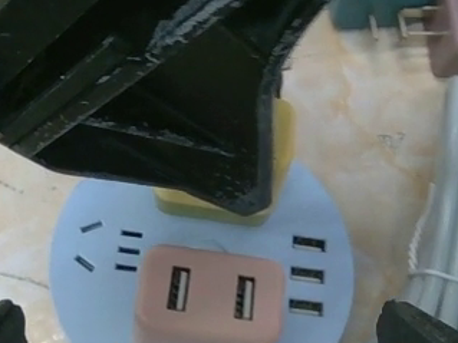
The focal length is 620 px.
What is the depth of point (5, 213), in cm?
25.2
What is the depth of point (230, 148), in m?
0.164
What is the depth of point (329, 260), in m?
0.223
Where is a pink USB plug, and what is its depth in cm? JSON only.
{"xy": [210, 294], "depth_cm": 16.7}
